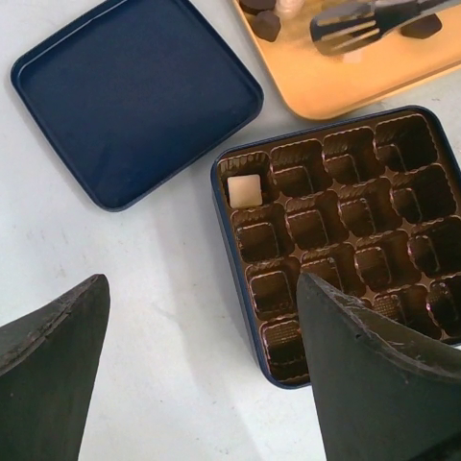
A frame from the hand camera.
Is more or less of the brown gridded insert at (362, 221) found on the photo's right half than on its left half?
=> more
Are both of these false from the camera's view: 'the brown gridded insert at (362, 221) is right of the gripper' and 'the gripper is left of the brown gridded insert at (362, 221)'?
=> no
